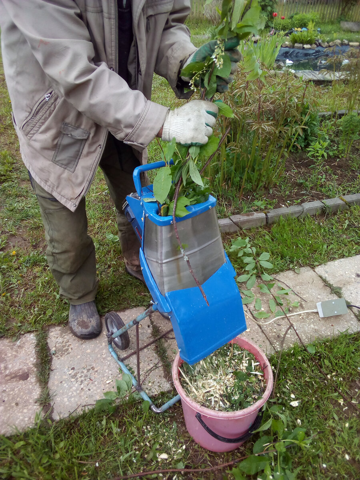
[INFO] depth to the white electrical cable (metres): 1.70
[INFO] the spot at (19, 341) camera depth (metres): 1.62
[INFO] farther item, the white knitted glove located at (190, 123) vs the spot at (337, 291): spot at (337, 291)
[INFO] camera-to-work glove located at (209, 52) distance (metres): 1.11
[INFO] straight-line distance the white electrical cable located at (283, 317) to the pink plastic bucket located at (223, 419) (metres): 0.65
